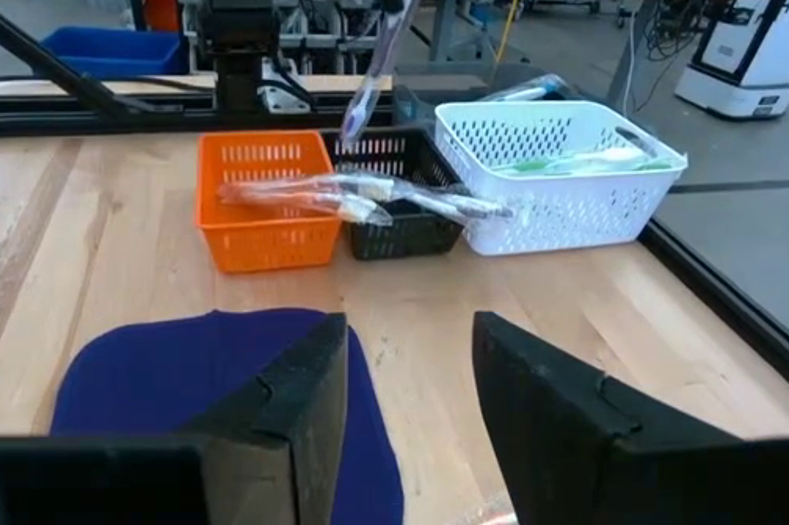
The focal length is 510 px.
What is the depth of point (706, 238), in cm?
203.6
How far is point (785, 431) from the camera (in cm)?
32.2
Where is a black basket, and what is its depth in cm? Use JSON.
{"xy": [396, 151], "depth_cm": 52.2}
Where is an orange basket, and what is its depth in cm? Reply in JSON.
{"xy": [264, 237], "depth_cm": 37.9}
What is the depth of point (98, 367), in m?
0.322
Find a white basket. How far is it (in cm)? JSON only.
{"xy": [587, 210], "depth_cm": 43.0}
